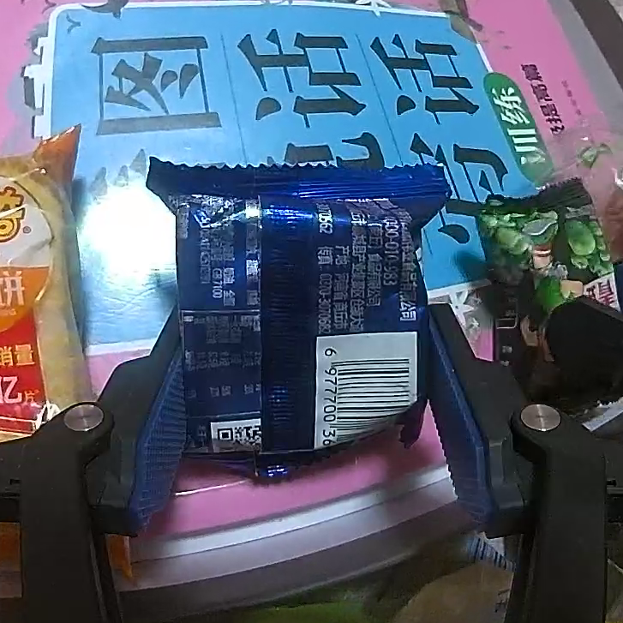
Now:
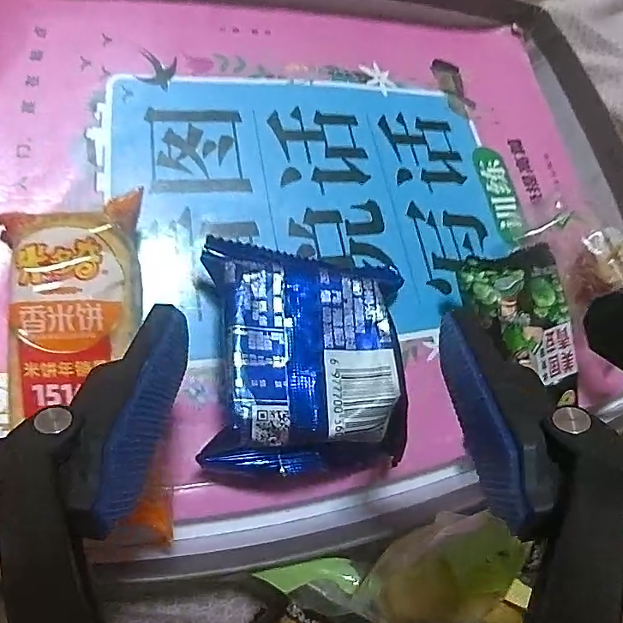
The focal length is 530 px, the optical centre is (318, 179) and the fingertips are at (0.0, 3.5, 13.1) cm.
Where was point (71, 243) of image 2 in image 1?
out of view
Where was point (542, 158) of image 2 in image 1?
[561, 85]
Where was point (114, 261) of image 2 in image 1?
[39, 216]
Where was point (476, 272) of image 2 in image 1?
[500, 214]
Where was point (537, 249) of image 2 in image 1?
[570, 186]
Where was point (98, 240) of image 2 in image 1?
[20, 190]
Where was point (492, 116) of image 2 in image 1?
[501, 40]
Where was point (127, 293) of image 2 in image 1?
[57, 255]
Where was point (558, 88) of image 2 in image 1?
[572, 11]
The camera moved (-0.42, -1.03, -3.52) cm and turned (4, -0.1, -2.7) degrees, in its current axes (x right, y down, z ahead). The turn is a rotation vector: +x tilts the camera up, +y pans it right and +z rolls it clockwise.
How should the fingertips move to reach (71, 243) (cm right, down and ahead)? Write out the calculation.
In image 1: out of view, so can't triangulate
Depth by eye ~ 13.3 cm
Right of the camera ~ -6.8 cm
Down from the camera ~ 1.8 cm
From the fingertips = (right, down, depth) - fingertips = (-6.8, 1.8, 13.3) - (0.0, 3.5, 13.1) = (-6.8, -1.7, 0.2) cm
Between the fingers? no
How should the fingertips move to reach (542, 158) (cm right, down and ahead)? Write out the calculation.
In image 1: (561, 85)
Lens distortion: too large to triangulate
Depth by eye ~ 25.4 cm
Right of the camera ~ 11.5 cm
Down from the camera ~ -1.1 cm
From the fingertips = (right, down, depth) - fingertips = (11.5, -1.1, 25.4) - (0.0, 3.5, 13.1) = (11.5, -4.6, 12.3) cm
Between the fingers? no
